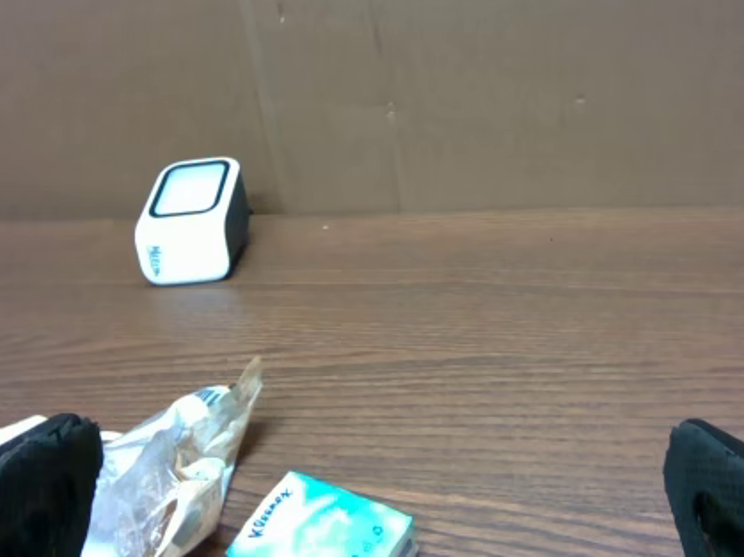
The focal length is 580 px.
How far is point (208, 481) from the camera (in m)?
0.301
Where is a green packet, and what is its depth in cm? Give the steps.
Location: (313, 520)
Endpoints: (253, 514), (407, 514)
Apparent size = 407 - 253 = 154 px
Actual size ~ 7.5 cm
Distance = focal length * actual size / apparent size = 580 * 7.5 / 154 = 28.2 cm
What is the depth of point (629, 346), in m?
0.392
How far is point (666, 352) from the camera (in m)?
0.384
